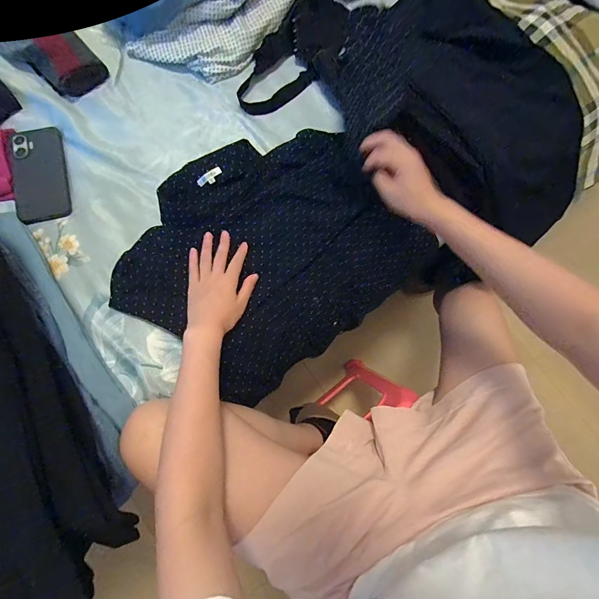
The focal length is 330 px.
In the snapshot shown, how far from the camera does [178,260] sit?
488mm

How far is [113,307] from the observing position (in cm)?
46.9

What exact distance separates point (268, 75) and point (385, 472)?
0.663m

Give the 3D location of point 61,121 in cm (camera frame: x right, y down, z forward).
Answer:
(-39.8, -29.6, 53.9)

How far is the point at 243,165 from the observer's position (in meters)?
0.525

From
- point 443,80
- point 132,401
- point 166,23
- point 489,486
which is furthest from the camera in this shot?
point 166,23

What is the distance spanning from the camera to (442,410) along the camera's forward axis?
49.8cm

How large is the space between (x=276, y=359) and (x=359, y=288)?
0.569 feet

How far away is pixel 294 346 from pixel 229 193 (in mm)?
265

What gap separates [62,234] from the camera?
1.637 feet

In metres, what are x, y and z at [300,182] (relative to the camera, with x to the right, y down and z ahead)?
(0.001, -0.183, 0.520)

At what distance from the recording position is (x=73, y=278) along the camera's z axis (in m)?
0.482

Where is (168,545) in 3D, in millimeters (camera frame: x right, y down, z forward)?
(-112, 211, 269)

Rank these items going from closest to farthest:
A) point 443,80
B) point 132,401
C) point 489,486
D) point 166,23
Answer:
point 489,486
point 132,401
point 443,80
point 166,23

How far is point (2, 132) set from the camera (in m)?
0.523

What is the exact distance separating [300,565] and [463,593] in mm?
187

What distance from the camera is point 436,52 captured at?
0.506 meters

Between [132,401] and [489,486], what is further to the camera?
[132,401]

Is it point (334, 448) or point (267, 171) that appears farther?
point (267, 171)

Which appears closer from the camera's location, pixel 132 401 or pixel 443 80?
pixel 132 401

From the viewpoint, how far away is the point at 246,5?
1.852 feet

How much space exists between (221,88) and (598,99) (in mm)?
634

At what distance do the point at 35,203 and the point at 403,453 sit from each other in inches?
26.32
